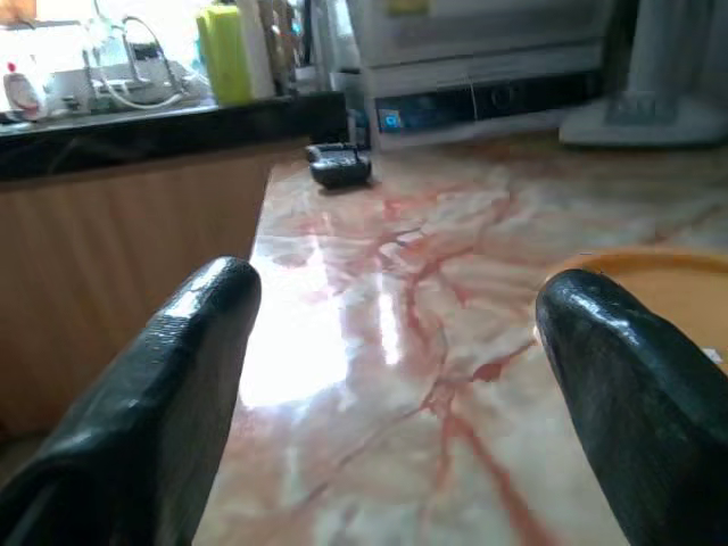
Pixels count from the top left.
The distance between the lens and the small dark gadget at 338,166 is 633 millimeters.
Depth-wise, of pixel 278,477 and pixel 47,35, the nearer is pixel 278,477.
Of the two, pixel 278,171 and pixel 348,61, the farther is pixel 348,61.
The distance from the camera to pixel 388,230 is 468 millimeters.
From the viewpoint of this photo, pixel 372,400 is 238 millimeters away.
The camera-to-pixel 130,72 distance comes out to 1248 millimeters.
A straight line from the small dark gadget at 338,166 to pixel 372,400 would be 449 millimeters long.
